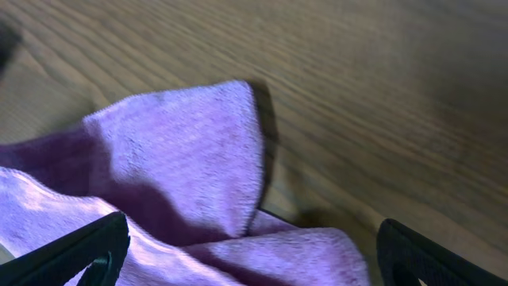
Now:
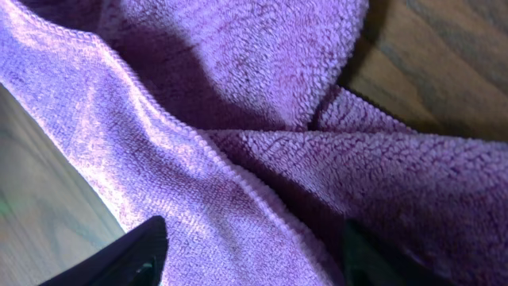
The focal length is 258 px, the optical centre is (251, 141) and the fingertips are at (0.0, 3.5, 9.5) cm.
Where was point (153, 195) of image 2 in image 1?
out of view
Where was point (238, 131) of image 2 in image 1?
[201, 243]
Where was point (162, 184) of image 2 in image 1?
out of view
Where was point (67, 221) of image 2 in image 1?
out of view
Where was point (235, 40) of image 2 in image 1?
[193, 192]
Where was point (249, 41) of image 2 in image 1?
[202, 192]
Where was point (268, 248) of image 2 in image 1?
out of view
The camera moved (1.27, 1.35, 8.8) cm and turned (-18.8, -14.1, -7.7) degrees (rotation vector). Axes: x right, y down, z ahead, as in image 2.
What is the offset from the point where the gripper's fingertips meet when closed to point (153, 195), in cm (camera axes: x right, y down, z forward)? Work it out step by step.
Match in image 1: out of view, so can't triangulate
Depth ≈ 13.4 cm
Right of the camera = (x - centre x) · depth / focal length = (153 - 251) · 13.4 / 258 = -5.1 cm
Down from the camera = (y - centre y) · depth / focal length = (195 - 141) · 13.4 / 258 = 2.8 cm
From the fingertips = (right, down, depth) - fingertips = (-5.1, 2.8, 13.4) - (0.0, 3.5, 9.5) = (-5.1, -0.7, 3.9) cm
Between the fingers? no
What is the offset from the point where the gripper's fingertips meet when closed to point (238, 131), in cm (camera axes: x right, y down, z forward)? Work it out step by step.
Match in image 1: (201, 243)
Lens distortion: small
Without the rotation = (201, 243) rotated by (18.8, 14.1, 7.7) degrees = (260, 150)
Disparity in x = 260 - 238 = 22 px
Pixels from centre = 260 - 251 = 9 px
Depth = (focal length · move right - pixels from centre · move ahead) / disparity = (258 · 1.27 - 9 · 8.8) / 22 = (327.66 - 79.2) / 22 = 248.46 / 22 = 11.3 cm
Right of the camera = (x - centre x) · depth / focal length = (238 - 251) · 11.3 / 258 = -0.6 cm
Down from the camera = (y - centre y) · depth / focal length = (131 - 141) · 11.3 / 258 = -0.4 cm
From the fingertips = (right, down, depth) - fingertips = (-0.6, -0.4, 11.3) - (0.0, 3.5, 9.5) = (-0.6, -3.9, 1.8) cm
Between the fingers? no
